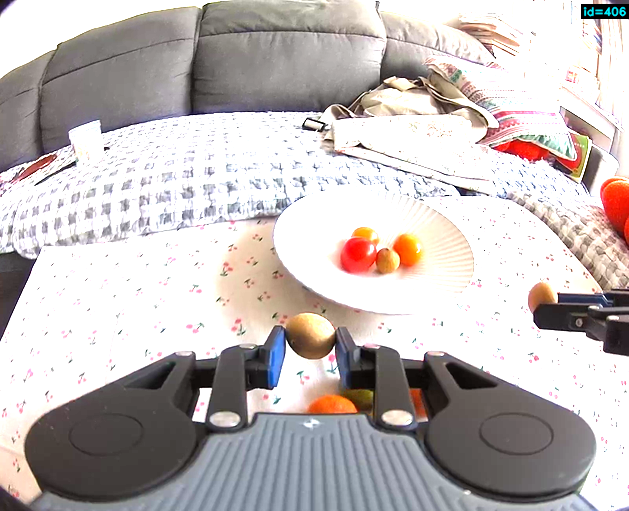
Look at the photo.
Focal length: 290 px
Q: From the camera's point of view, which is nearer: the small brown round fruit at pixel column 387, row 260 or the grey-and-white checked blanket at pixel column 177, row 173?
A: small brown round fruit
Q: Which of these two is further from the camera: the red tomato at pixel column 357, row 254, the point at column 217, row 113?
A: point at column 217, row 113
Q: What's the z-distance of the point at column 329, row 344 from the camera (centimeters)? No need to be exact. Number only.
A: 14
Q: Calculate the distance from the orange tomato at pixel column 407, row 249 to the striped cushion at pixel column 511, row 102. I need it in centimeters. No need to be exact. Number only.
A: 59
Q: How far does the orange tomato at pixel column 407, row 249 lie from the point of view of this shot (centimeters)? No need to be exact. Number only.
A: 30
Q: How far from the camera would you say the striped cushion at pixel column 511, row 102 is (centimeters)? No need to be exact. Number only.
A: 51
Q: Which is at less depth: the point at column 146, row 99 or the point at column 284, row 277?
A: point at column 284, row 277
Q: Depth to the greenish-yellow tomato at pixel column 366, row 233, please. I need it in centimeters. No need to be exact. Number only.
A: 32
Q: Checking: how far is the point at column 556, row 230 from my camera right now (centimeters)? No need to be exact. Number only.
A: 35
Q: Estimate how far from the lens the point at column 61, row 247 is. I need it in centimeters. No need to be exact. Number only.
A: 32
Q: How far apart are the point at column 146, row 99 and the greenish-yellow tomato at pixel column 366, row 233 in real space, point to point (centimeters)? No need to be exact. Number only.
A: 78
